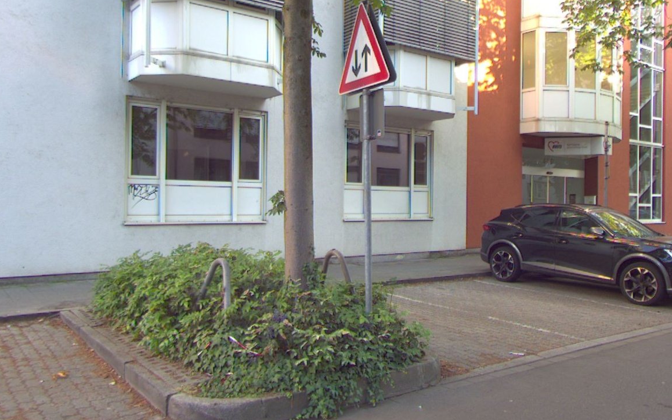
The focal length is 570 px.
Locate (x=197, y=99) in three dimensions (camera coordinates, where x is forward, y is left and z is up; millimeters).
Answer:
(10509, 2547, 1963)

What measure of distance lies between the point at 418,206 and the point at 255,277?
29.6ft

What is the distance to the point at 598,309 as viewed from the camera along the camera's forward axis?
831 cm

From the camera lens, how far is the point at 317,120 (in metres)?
12.1

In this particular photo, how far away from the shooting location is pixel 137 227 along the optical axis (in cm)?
995

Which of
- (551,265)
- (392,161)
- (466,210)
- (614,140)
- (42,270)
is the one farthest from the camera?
(614,140)

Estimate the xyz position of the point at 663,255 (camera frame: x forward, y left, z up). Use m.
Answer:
(8.85, -5.08, -0.68)

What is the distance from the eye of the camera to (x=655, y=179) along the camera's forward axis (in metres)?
22.1

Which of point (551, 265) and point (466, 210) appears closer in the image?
point (551, 265)

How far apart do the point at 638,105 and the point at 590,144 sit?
939cm

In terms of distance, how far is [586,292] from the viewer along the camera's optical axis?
31.8 ft

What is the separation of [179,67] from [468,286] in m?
6.05

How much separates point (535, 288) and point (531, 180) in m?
12.0

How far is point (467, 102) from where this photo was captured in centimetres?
1534

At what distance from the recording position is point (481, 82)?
15717mm

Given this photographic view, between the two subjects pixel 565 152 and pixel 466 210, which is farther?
pixel 565 152

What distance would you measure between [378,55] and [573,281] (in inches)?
310

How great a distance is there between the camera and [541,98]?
16126 millimetres

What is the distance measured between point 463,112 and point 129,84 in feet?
28.3

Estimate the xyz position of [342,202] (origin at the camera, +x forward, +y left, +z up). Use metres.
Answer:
(12.70, -0.15, 0.17)

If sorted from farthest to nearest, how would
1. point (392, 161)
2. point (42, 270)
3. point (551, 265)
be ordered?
point (392, 161)
point (551, 265)
point (42, 270)

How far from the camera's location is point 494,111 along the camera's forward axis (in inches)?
632

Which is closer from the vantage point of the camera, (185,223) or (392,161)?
(185,223)
